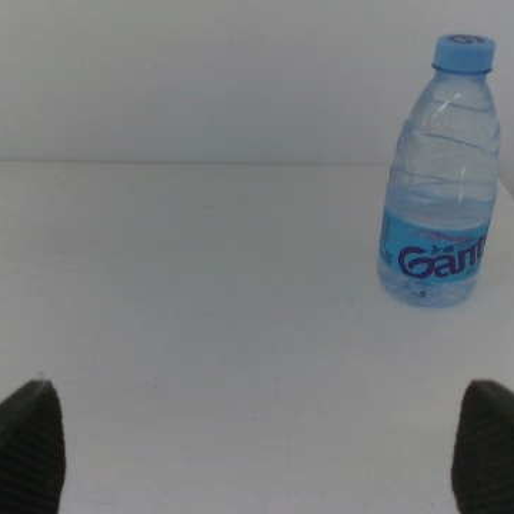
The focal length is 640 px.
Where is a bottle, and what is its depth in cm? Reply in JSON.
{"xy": [443, 183], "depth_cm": 38.7}
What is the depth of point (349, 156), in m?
0.62
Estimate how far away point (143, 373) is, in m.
0.38
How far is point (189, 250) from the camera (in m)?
0.50
